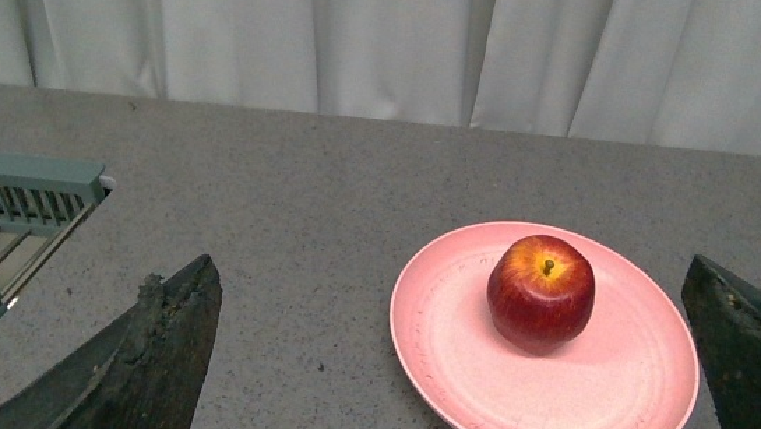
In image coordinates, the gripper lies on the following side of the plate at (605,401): left.
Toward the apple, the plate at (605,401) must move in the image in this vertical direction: up.
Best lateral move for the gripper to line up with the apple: right.
